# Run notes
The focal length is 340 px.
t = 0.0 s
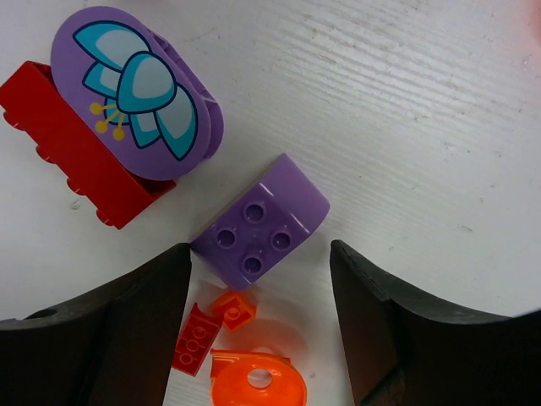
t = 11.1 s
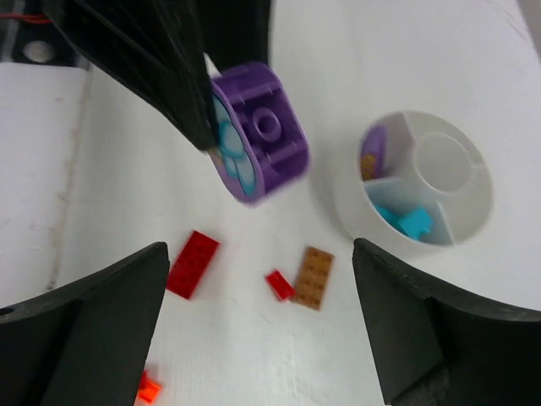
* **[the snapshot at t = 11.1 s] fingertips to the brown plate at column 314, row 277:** 22 cm.
